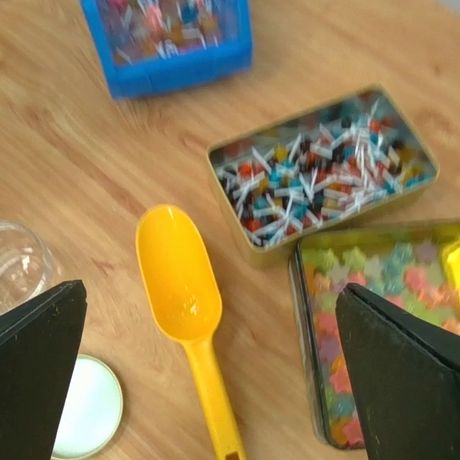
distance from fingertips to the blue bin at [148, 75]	365 millimeters
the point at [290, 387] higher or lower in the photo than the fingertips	lower
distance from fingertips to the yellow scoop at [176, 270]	243 millimeters
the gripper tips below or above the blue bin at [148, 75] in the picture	below
